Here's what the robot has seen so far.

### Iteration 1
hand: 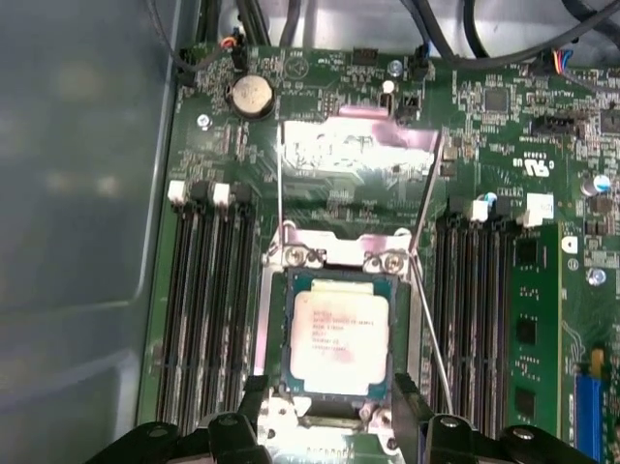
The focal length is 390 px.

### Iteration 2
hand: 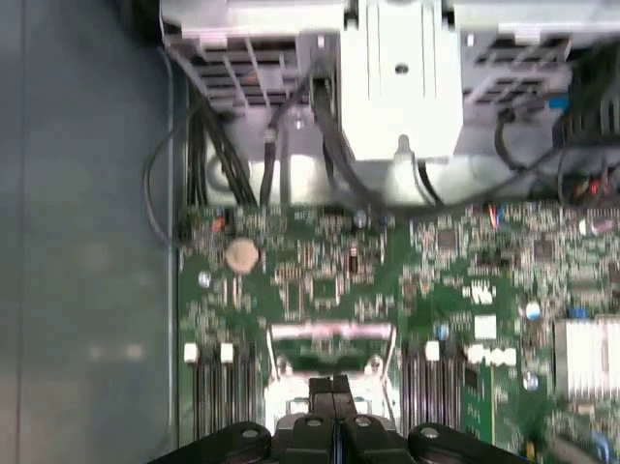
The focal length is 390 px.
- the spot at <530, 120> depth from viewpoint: 247 mm
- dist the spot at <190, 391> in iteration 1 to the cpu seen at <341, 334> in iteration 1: 75 mm
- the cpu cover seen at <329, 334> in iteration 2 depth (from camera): 230 mm
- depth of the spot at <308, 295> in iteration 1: 174 mm
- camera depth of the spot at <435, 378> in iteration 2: 225 mm
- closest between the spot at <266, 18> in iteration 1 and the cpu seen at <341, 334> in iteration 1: The cpu seen at <341, 334> in iteration 1
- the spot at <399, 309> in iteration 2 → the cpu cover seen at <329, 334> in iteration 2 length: 44 mm
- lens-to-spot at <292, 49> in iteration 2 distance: 170 mm
